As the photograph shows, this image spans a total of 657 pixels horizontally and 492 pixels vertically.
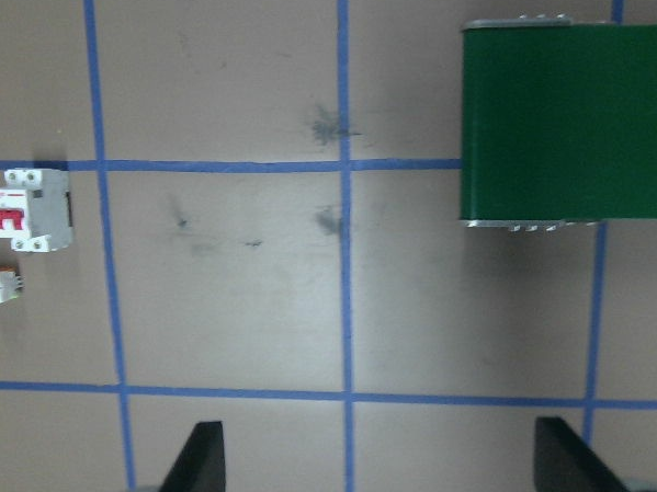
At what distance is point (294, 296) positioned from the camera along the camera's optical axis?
0.512 metres

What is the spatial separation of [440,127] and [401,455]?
336 mm

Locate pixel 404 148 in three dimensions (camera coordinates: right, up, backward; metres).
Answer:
(0.072, 0.092, -0.478)

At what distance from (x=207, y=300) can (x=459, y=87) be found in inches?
12.66

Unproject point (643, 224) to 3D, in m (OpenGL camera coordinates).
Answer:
(0.295, 0.021, -0.468)

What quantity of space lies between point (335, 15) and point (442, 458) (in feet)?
1.482

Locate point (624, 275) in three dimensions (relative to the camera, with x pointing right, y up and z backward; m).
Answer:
(0.282, -0.028, -0.477)

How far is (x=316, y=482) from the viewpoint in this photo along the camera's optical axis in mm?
545

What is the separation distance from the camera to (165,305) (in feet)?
1.728

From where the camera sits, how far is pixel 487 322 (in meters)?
0.498

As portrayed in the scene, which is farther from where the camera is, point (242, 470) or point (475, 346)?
point (242, 470)

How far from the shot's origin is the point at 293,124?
1.587 ft

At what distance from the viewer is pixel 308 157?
488 mm

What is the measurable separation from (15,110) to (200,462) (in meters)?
0.512

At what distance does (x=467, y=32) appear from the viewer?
0.393 metres

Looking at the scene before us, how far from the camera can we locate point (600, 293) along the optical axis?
0.482 m

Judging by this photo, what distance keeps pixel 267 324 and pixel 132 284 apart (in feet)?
0.477

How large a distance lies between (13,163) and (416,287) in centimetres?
42.4

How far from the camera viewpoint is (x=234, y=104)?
48.6 centimetres

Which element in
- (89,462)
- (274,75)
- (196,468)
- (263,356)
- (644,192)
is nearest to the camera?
(196,468)

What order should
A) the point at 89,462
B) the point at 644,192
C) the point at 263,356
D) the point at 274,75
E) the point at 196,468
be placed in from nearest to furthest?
the point at 196,468
the point at 644,192
the point at 274,75
the point at 263,356
the point at 89,462

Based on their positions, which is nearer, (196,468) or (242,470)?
(196,468)
